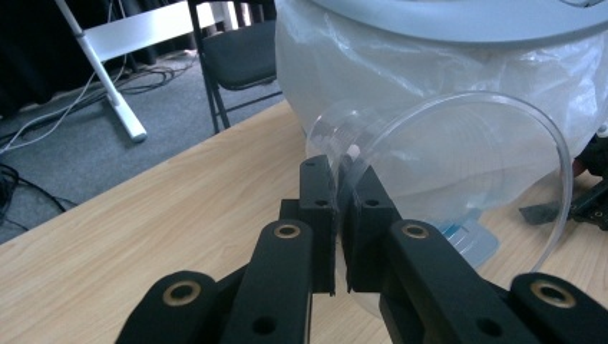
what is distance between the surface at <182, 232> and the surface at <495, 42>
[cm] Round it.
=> 35cm
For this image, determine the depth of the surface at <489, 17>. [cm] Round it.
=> 14cm
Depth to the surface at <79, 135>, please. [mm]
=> 1503mm
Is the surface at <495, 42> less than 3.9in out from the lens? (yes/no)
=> no
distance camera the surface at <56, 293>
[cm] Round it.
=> 32cm
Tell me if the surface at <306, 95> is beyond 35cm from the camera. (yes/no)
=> no
